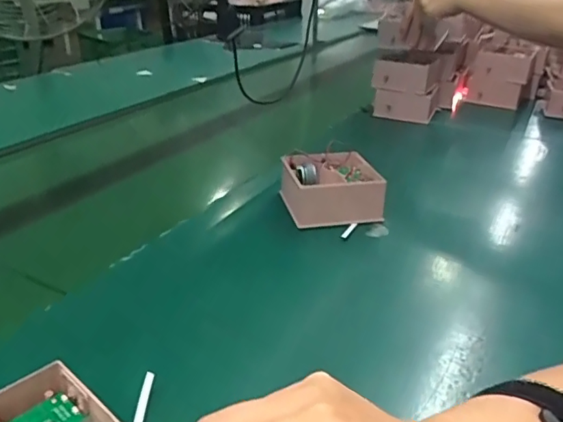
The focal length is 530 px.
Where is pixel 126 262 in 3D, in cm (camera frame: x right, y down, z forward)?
(-15.4, 5.1, 52.9)

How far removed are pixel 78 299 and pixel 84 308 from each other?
0.036ft

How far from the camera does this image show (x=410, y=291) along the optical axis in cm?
61.5

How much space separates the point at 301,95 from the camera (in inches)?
69.93

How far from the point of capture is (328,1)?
7.539ft

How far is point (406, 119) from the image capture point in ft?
3.109

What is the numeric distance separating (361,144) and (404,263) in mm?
365

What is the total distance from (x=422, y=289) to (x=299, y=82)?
1.230m

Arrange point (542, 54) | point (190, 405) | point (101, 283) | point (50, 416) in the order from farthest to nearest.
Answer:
point (542, 54) → point (190, 405) → point (101, 283) → point (50, 416)

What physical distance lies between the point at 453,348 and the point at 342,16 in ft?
6.536

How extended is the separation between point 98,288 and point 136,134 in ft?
4.679

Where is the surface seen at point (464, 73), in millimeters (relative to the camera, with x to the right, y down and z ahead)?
(376, -284, 1097)

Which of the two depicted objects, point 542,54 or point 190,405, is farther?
point 542,54

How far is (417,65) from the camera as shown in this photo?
905 mm

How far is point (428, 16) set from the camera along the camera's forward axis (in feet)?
2.823

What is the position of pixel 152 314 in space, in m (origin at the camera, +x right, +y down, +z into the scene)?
(-0.134, 0.108, 0.554)

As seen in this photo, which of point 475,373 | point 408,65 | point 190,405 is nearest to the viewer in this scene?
point 475,373

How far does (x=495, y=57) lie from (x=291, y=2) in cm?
153.2

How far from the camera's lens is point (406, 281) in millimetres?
613

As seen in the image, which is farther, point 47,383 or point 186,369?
point 186,369

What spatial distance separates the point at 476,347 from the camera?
0.423m

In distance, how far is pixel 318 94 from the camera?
67.53 inches

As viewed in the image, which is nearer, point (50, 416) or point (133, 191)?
point (50, 416)
